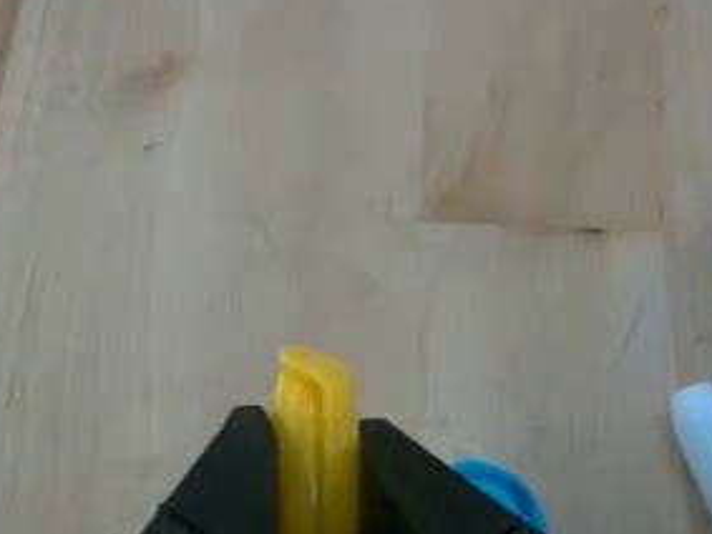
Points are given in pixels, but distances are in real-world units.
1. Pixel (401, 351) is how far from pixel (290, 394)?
roughly 4.7 cm
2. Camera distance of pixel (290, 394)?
roughly 10.0 cm
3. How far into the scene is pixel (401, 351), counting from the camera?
roughly 14.5 cm
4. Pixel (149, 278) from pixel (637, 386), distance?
roughly 8.8 cm
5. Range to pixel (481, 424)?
roughly 14.1 cm
